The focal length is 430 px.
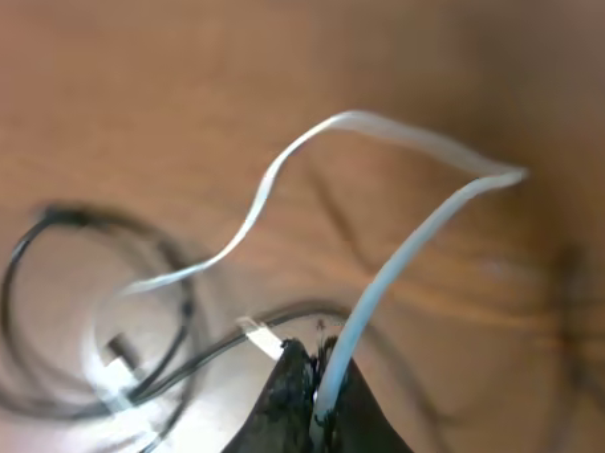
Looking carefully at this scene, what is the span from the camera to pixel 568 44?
33.1 centimetres

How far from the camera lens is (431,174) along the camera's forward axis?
1.040 ft

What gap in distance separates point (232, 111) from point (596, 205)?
281mm

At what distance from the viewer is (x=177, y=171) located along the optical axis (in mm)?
310

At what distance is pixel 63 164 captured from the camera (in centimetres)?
30.7

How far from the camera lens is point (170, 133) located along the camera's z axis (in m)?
0.312

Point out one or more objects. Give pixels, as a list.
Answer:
- white cable (349,118)

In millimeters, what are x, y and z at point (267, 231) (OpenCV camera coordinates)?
(-25, 3, 308)

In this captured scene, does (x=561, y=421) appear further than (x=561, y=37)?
No

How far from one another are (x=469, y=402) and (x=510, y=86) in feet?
0.774

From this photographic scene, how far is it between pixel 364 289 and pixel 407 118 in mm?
131

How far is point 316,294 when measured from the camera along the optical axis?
0.305 m

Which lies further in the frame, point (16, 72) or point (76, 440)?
point (16, 72)

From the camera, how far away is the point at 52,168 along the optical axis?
30.6cm

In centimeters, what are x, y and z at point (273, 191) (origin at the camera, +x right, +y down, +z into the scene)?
(-2.1, -2.5, 31.1)

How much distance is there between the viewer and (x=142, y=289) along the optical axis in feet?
0.986

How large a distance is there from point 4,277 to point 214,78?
0.203 metres
